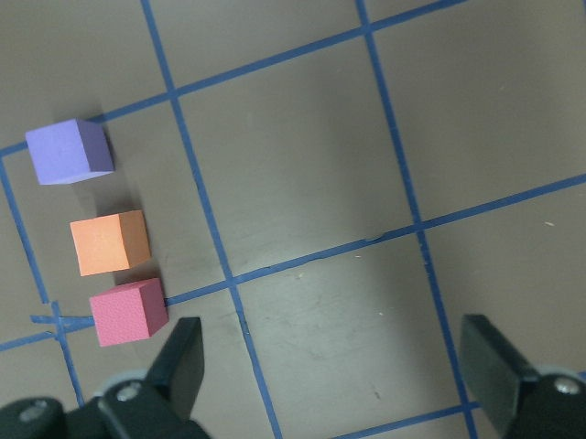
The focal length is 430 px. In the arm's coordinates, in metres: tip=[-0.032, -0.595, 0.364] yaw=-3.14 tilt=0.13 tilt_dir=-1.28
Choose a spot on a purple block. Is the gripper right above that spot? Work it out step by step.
Purple block: pixel (70, 153)
Spot straight below the gripper: (328, 225)
Gap right in the image ≈ -0.283 m
Gap up in the image ≈ 0.088 m
Image right, in the arm's axes = (cos(yaw), sin(yaw)) = (cos(-3.14), sin(-3.14)) = (-1.000, -0.002)
Image up, in the arm's axes = (-sin(yaw), cos(yaw)) = (0.002, -1.000)
Move = gap right * image right + gap up * image up = -0.283 * (-1.000, -0.002) + 0.088 * (0.002, -1.000) = (0.283, -0.087) m
Target = tip + move = (-0.032, -0.595) + (0.283, -0.087) = (0.251, -0.682) m
Distance to move = sqrt(0.283^2 + (-0.087)^2) = 0.296 m
Lined up (within 0.02 m)? 0.296 >= 0.02, so no
